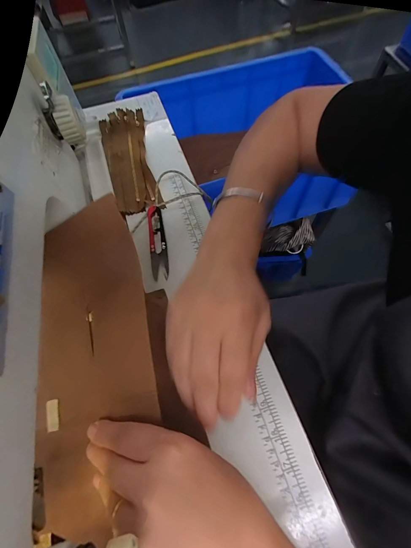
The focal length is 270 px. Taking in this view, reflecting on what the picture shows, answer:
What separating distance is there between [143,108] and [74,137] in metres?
0.257

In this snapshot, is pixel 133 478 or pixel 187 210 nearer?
pixel 133 478

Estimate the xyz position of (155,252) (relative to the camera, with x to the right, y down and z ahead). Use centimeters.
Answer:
(-6.3, -2.7, 34.1)

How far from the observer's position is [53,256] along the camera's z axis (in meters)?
0.247

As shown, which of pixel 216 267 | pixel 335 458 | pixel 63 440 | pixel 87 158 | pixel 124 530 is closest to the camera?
pixel 124 530

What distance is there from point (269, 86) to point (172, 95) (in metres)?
0.256

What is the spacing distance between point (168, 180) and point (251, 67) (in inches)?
18.93

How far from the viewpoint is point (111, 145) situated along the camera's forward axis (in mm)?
421

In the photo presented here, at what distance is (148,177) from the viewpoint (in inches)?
15.32

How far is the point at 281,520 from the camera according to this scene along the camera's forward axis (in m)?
0.224

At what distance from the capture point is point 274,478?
0.237 meters

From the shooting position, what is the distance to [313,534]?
0.716ft

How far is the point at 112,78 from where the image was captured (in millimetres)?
1698

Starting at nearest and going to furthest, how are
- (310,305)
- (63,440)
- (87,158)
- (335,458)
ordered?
(63,440) → (87,158) → (335,458) → (310,305)

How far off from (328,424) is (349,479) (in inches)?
2.61

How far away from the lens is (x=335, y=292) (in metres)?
0.491

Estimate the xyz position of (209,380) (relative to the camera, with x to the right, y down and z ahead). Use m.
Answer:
(0.002, 0.072, 0.182)

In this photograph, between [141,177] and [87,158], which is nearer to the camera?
[87,158]

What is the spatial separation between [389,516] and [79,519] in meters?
0.361

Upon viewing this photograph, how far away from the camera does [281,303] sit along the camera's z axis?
0.493 meters

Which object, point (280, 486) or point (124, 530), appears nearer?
point (124, 530)

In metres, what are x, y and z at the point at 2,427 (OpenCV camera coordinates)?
(-0.083, 0.063, 0.109)

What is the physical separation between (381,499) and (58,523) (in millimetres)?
374
